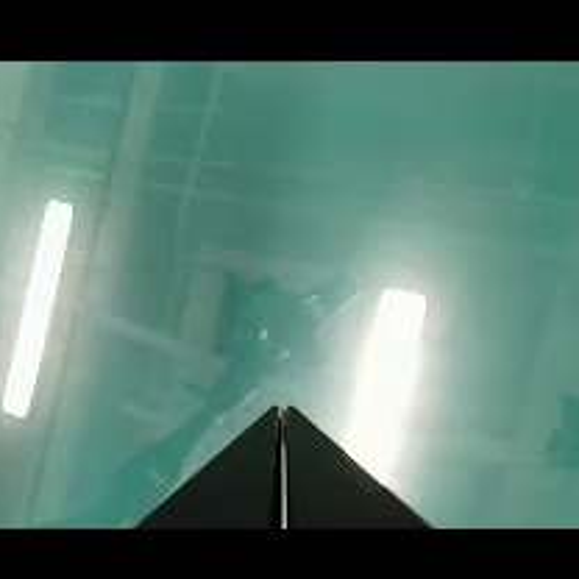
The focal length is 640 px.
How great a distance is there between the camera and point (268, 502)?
0.112 metres

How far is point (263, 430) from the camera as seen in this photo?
0.486 feet

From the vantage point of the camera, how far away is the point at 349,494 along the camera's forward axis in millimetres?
116

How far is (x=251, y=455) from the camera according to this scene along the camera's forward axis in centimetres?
13.2

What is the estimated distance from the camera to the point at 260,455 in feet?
0.433

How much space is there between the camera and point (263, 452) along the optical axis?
13.3 centimetres

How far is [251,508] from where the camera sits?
10.8cm

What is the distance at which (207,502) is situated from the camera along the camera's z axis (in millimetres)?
109
